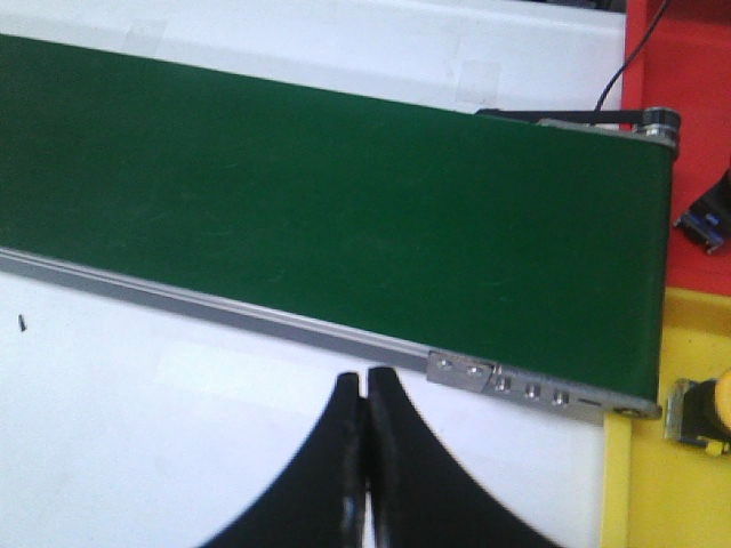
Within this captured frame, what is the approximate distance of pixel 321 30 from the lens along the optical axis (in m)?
0.466

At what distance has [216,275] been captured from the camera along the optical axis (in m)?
0.310

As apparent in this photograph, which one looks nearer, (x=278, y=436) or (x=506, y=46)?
(x=278, y=436)

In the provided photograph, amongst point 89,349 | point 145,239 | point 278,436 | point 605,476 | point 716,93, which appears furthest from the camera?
point 716,93

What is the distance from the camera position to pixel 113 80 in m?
0.370

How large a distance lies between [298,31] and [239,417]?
1.019ft

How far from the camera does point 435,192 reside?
0.319m

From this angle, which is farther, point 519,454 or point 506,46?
point 506,46

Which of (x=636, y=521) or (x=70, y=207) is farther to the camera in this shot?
(x=70, y=207)

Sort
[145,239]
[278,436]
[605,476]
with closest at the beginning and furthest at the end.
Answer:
[605,476], [145,239], [278,436]

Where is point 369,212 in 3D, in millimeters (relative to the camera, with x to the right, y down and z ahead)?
(4, -27, 317)

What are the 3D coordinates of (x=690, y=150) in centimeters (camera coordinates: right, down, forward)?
(22.8, -7.7, 39.4)

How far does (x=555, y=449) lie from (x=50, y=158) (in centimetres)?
35.1

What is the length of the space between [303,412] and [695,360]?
23.8 cm

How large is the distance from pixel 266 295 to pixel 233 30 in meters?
0.277

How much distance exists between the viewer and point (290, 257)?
31.1 cm

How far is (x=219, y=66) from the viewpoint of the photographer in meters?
0.459

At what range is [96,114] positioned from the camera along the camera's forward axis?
36.1 cm

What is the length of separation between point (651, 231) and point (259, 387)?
24.4 centimetres

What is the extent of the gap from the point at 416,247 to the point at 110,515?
0.239 meters

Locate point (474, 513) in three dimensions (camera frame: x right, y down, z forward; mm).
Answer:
(13, 29, 66)

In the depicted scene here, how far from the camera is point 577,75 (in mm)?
428

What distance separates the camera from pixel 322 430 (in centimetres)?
8.8
